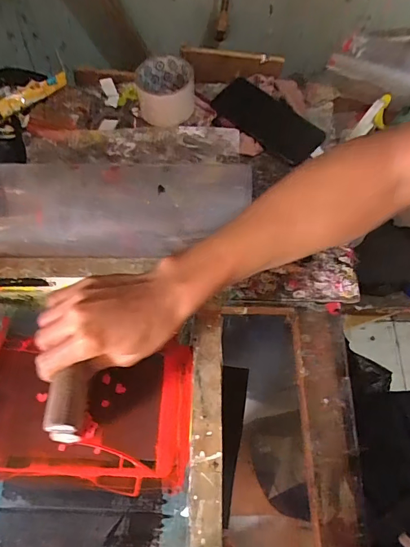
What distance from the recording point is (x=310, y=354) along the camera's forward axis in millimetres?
438

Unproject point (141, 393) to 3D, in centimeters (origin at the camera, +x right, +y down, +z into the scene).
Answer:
(-6.9, 13.6, 40.3)

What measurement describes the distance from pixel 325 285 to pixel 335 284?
0.01 meters

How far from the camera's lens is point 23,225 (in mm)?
440

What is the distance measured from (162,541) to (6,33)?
1040 millimetres

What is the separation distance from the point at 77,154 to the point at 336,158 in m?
0.40

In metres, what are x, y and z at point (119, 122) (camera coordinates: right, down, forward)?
(-0.134, -0.215, 0.662)

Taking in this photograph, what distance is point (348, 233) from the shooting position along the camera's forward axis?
370mm

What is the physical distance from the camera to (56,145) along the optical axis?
0.60m

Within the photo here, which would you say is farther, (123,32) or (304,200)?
(123,32)

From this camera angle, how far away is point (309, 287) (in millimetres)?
481

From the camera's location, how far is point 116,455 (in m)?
0.36

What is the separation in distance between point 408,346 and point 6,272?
1.04 m

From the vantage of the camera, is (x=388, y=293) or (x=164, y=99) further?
(x=388, y=293)

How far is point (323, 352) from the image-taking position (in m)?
0.44

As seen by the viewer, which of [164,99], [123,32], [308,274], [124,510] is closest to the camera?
[124,510]

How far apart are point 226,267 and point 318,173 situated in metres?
0.10

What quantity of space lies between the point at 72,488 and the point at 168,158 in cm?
45.5

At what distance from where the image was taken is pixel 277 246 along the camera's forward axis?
35.4 cm

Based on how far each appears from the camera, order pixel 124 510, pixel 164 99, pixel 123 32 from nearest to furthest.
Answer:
1. pixel 124 510
2. pixel 164 99
3. pixel 123 32

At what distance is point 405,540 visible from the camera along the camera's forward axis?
367 millimetres

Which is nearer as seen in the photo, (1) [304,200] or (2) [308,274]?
(1) [304,200]

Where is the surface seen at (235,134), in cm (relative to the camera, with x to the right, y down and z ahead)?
(4.0, -17.4, 59.1)
